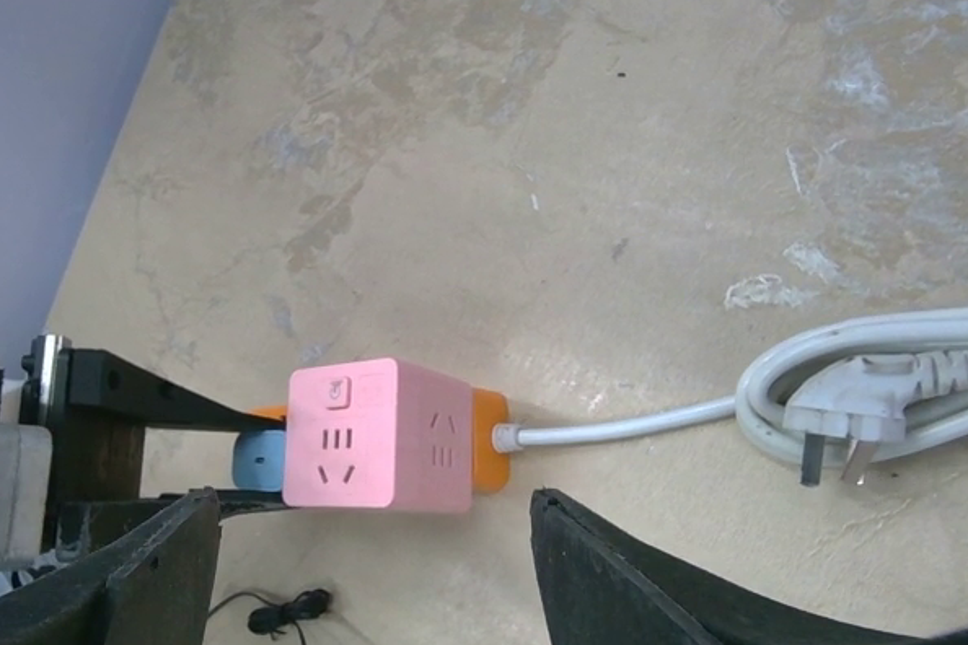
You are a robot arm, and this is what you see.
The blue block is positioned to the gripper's left.
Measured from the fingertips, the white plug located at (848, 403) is 6 inches away.
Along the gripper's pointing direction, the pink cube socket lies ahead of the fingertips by 4 inches.
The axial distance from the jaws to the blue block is 5 inches.
